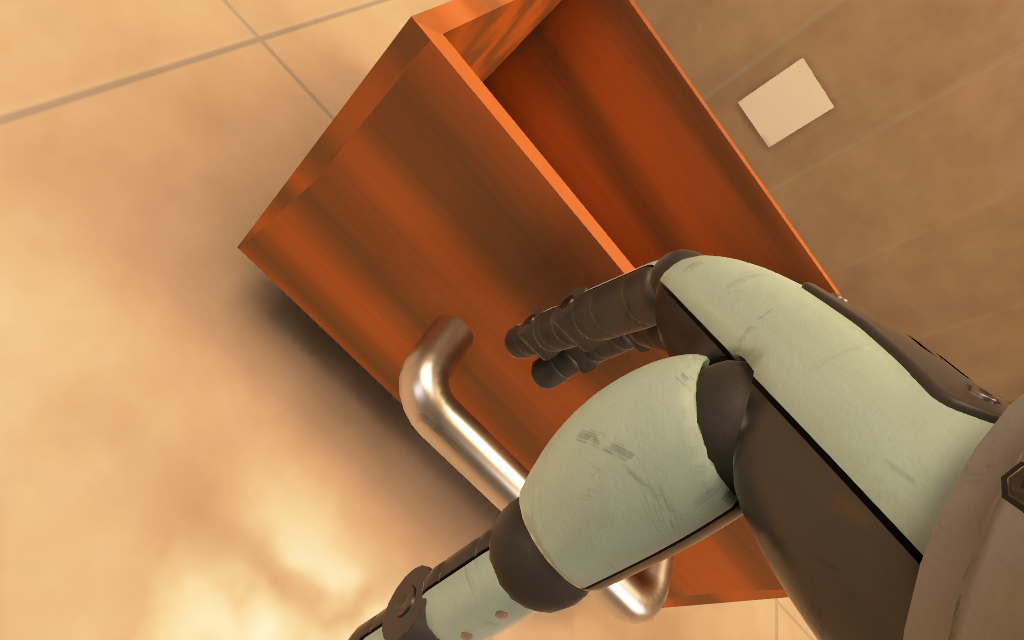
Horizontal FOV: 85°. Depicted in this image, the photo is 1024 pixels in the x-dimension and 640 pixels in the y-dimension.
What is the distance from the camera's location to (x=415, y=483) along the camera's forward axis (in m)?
0.299

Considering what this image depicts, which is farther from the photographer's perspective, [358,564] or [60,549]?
[358,564]

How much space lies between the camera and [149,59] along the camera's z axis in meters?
0.292

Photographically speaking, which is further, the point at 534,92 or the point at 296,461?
the point at 534,92

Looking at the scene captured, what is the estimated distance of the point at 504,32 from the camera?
0.268 metres

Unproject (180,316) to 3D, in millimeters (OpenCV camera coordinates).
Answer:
(-149, -2, 251)

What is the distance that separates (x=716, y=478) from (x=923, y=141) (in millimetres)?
1588

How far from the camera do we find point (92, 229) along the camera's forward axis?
24.1cm

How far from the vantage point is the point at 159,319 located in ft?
0.803

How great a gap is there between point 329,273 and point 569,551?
187 millimetres

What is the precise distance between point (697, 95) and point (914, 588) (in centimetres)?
35.1

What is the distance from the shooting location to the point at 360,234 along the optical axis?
8.64 inches

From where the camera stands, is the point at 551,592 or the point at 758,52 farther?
the point at 758,52

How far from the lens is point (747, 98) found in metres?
1.363

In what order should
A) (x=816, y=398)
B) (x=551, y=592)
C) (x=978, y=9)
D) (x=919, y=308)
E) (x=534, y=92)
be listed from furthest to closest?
(x=919, y=308) > (x=978, y=9) > (x=534, y=92) > (x=551, y=592) > (x=816, y=398)

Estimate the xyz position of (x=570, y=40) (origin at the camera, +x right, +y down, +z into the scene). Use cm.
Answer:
(3.7, -17.5, 35.1)

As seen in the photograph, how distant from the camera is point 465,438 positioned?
6.83 inches

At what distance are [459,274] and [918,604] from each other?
0.597ft

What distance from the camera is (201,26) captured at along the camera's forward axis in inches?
12.75

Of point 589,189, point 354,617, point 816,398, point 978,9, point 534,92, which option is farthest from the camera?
point 978,9

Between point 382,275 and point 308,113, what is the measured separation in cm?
18.4

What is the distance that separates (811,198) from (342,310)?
4.935ft

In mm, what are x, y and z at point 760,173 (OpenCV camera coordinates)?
(647, -381, 1460)
